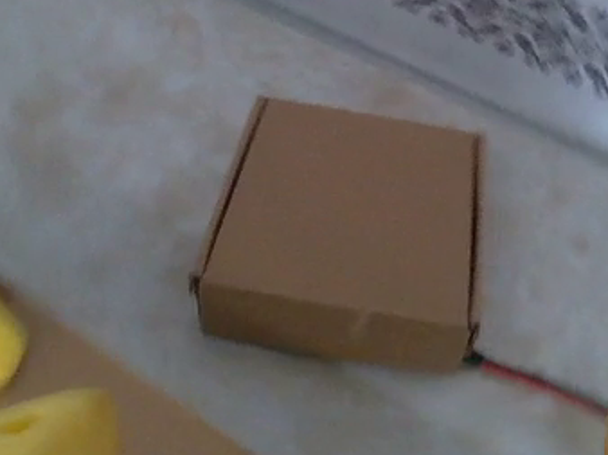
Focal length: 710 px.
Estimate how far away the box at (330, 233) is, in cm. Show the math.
Physical size ≈ 15.3 cm
Edge pixels: (215, 213), (477, 259)
Apparent size = √((477 - 215)² + (259 - 213)²) = 266 px
Depth = focal length × physical size / apparent size = 710 × 15.3 / 266 = 40.8 cm
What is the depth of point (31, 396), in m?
0.216
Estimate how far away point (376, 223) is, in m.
0.414
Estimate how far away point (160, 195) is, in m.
0.477
